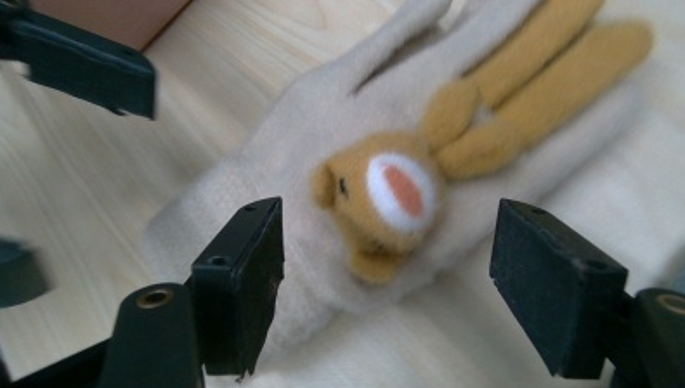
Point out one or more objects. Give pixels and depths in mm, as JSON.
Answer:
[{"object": "orange bunny", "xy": [392, 191], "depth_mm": 90}]

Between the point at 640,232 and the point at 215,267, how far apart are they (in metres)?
0.143

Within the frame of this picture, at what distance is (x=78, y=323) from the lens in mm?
189

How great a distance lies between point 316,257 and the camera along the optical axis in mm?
104

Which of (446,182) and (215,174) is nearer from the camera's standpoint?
(446,182)

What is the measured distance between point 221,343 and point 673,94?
177mm

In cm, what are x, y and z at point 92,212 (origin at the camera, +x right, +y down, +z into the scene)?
(-13.7, 1.0, 20.9)

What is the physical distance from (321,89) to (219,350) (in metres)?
0.095

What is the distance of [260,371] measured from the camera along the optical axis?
154 millimetres

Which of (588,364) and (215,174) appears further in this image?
(215,174)

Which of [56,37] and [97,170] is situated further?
[97,170]

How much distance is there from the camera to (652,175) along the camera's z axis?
134 mm

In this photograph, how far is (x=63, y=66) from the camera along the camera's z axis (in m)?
0.126

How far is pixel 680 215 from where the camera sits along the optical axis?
12.8 centimetres

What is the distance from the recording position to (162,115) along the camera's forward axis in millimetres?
216

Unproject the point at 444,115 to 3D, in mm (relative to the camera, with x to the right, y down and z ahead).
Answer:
(30, -23, 111)

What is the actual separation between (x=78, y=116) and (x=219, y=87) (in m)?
0.100

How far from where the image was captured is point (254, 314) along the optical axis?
7.1 centimetres
